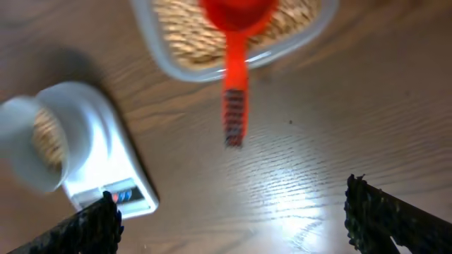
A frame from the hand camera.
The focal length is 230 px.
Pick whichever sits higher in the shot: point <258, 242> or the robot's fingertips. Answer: In the shot, the robot's fingertips appear higher than point <258, 242>.
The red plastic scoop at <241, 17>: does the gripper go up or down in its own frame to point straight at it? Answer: Move up.
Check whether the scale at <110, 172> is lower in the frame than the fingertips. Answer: No.
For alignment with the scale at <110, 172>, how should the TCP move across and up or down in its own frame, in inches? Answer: It's 6.6 in to the left and 5.1 in down in the gripper's frame.
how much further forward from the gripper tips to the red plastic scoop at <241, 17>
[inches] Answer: Close to 5.4 in.
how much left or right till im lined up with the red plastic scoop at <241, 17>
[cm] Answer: Something like 1.3 cm to the right.
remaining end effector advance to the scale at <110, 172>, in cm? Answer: About 20.2 cm along the axis.
